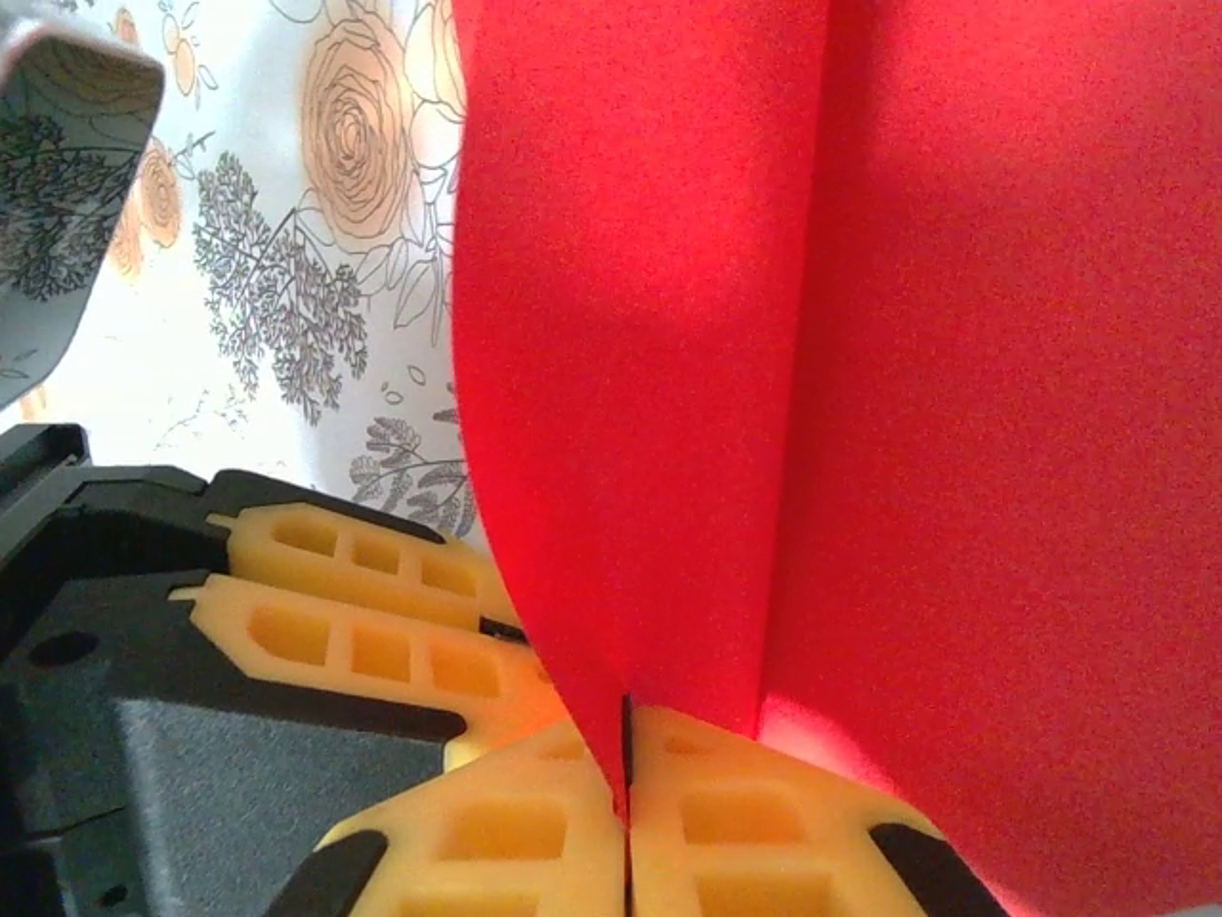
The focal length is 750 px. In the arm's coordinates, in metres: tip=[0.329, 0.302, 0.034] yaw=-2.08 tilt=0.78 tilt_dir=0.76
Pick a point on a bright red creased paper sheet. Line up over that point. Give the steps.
Bright red creased paper sheet: pixel (837, 295)
Spot straight below the gripper: (718, 682)
Error right in the image ≈ 0.017 m
Error up in the image ≈ 0.054 m
Image right, in the arm's axes = (cos(yaw), sin(yaw)) = (cos(-2.08), sin(-2.08)) = (-0.487, -0.873)
Image up, in the arm's axes = (-sin(yaw), cos(yaw)) = (0.873, -0.487)
Move = error right × image right + error up × image up = 0.017 × (-0.487, -0.873) + 0.054 × (0.873, -0.487) = (0.039, -0.041) m
Goal = tip + move = (0.329, 0.302) + (0.039, -0.041) = (0.368, 0.261) m
Length of the move = √(0.039² + (-0.041)²) = 0.057 m
Lined up before moving (within 0.02 m)? 0.057 ≥ 0.02, so no
